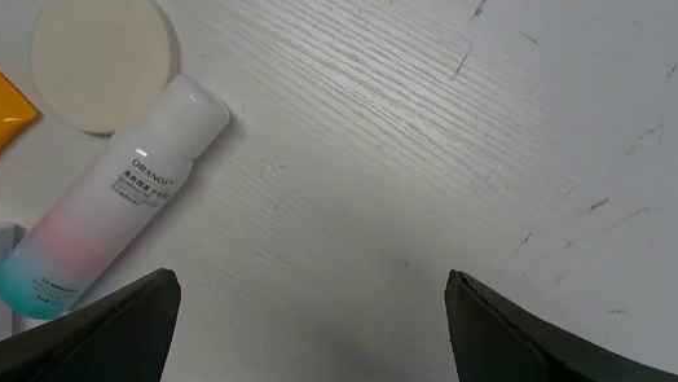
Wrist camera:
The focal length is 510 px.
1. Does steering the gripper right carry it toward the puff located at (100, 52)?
No.
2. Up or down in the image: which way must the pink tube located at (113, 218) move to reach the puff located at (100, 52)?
Up.
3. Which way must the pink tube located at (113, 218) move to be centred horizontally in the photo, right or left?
Right.
